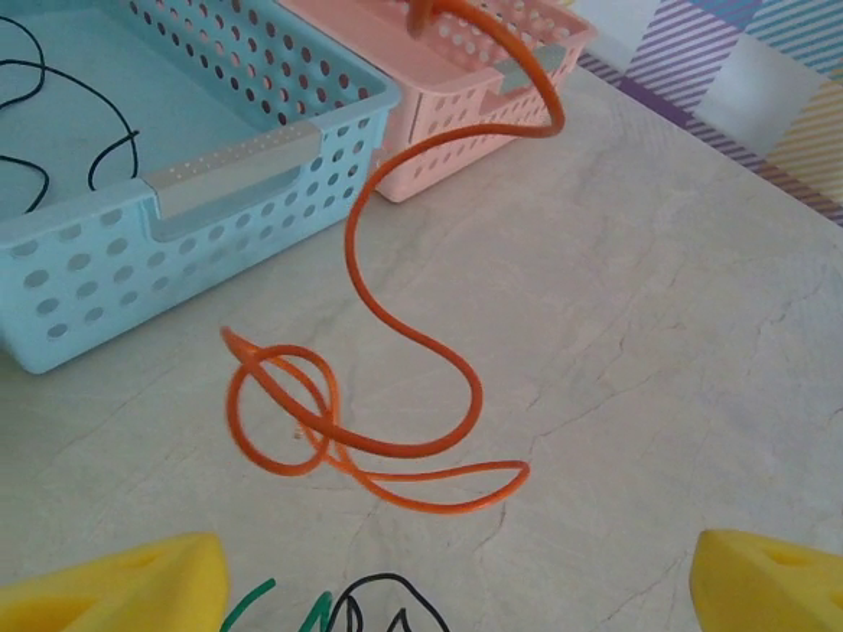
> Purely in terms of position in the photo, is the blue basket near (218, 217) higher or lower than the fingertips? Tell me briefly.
The blue basket near (218, 217) is higher in the photo.
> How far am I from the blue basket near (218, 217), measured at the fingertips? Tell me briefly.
Estimated at 206mm.
